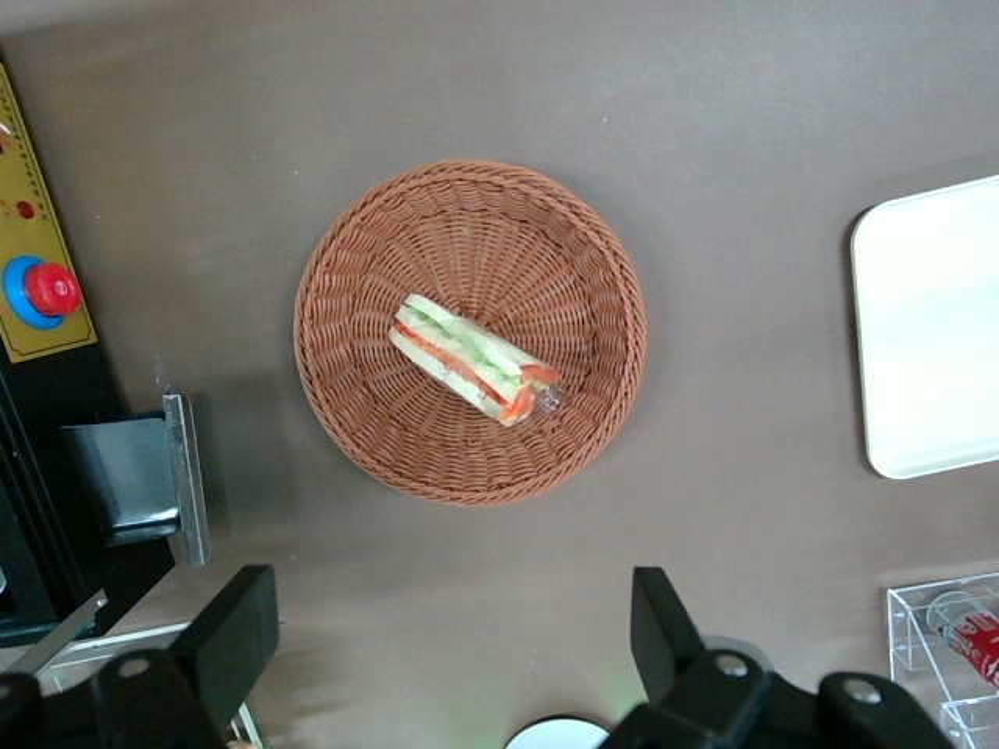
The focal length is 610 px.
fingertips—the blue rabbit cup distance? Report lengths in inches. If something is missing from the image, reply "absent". absent
Point to the sandwich, then give the depth in inches. If something is missing from the image, reply "absent". [467, 359], 18.2 inches
